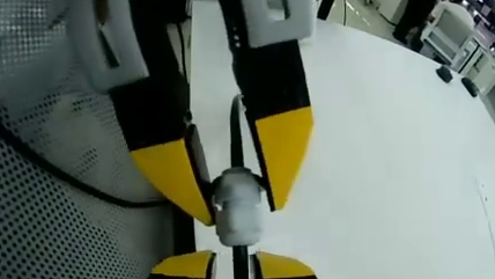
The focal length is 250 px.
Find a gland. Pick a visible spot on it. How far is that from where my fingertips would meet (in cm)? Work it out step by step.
Where the fingertips would meet: pixel (244, 258), depth ~ 12.5 cm
Gland: pixel (237, 202), depth ~ 9.1 cm
Ahead = object depth - fingertip depth = 9.1 - 12.5 = -3.4 cm
Right of the fingertips ~ -0.4 cm
Down from the fingertips ~ -4.1 cm
Distance = sqrt(ahead**2 + right**2 + down**2) = sqrt((-3.4)**2 + (-0.4)**2 + (-4.1)**2) = 5.3 cm
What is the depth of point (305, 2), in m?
0.063
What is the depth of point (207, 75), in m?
0.313
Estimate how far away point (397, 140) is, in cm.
32.7
